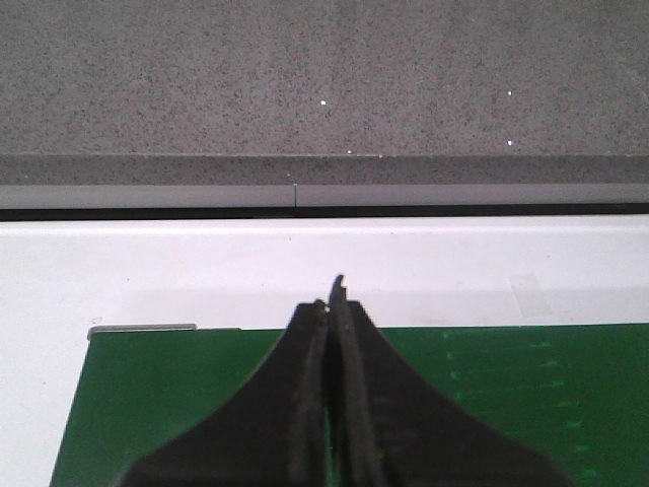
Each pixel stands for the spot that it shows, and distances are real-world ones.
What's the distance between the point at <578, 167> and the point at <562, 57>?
0.177 meters
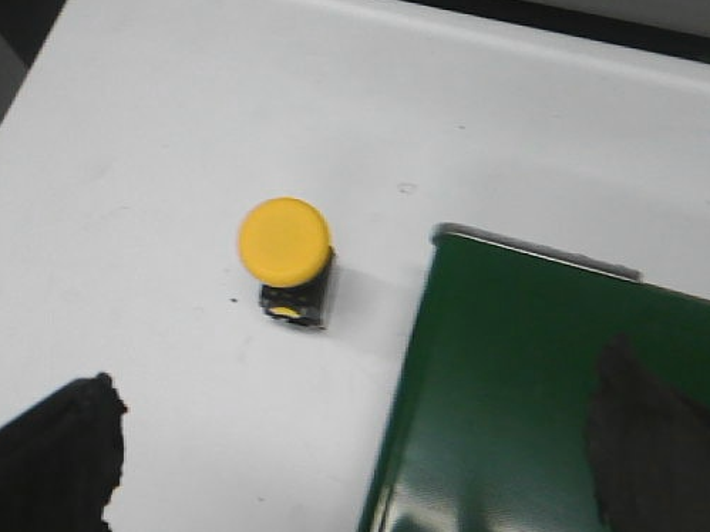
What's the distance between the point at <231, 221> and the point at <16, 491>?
0.287 meters
